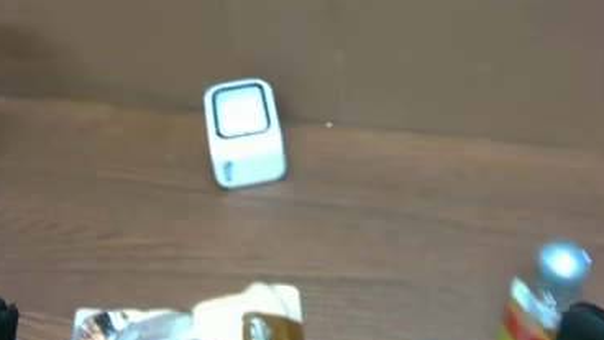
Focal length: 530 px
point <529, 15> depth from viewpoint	23 in
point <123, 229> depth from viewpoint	26 in
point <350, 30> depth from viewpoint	26 in
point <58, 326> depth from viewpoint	22 in
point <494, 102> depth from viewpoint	27 in
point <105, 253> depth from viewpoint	25 in
